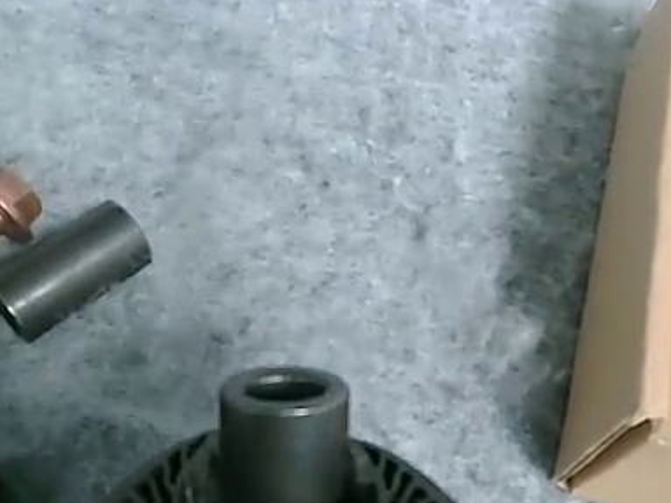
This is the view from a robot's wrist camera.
the dark cylindrical metal sleeve @ column 95, row 251 physical width = 0.7 in
true length of the dark cylindrical metal sleeve @ column 95, row 251 = 1.4 in
